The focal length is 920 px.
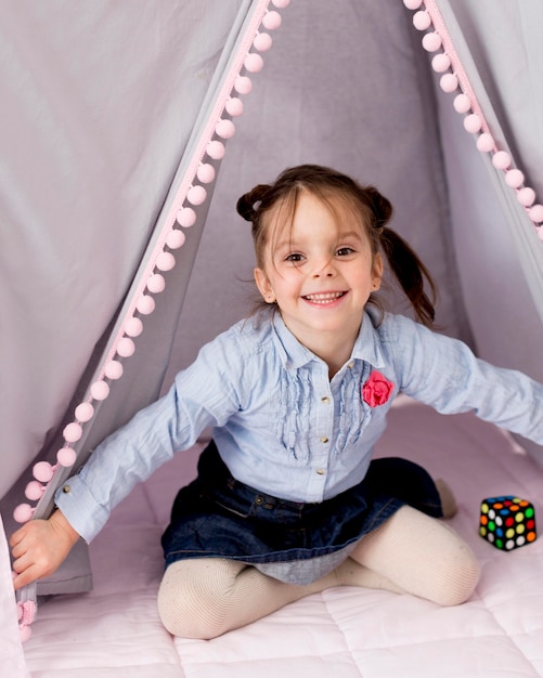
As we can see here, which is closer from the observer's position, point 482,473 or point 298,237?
point 298,237

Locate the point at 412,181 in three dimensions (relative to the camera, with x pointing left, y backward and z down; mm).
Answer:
(-301, -1976, -337)

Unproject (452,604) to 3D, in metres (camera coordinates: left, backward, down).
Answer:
(-0.28, -1.44, 0.41)

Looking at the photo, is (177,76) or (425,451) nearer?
(177,76)

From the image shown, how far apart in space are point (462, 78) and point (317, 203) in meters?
0.27

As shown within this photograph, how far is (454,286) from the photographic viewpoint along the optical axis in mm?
2088

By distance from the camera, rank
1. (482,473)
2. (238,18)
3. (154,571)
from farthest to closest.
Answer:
(482,473) → (154,571) → (238,18)

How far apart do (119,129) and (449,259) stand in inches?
39.0

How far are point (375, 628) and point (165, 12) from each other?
3.08 ft

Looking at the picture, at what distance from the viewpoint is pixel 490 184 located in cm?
171

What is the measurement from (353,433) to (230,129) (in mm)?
525

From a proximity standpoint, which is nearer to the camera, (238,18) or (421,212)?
(238,18)

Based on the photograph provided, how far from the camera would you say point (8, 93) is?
1224 millimetres

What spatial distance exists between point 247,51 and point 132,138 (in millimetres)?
202

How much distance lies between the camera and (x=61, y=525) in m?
1.37

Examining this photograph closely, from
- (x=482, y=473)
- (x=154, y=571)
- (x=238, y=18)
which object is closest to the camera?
(x=238, y=18)

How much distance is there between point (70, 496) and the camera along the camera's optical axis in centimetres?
138

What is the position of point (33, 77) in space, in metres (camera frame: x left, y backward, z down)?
(0.32, -1.23, -0.35)

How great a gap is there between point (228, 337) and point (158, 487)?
1.62ft

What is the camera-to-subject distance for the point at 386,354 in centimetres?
149

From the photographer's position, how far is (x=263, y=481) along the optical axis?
1514 mm

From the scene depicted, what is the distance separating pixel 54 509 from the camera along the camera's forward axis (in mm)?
1396

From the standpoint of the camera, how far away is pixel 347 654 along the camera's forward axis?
1.32 meters
